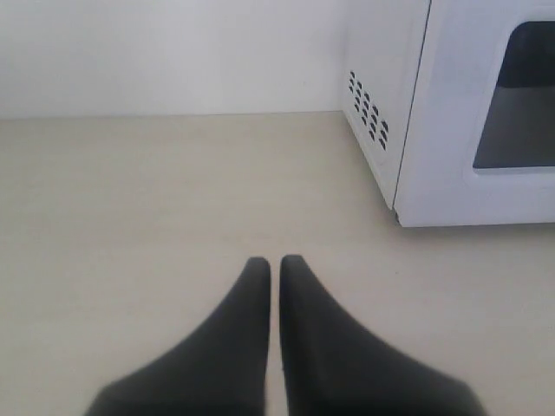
In tool terms, how much left/right and up/down until the tool tip points at the microwave at (460, 113), in inches? Roughly is fine. Format: JSON Count right and down as positive.
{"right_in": 6, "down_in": 0}
gripper pushed 20 inches where it points... still short of the microwave at (460, 113)? Format: JSON
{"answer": false}
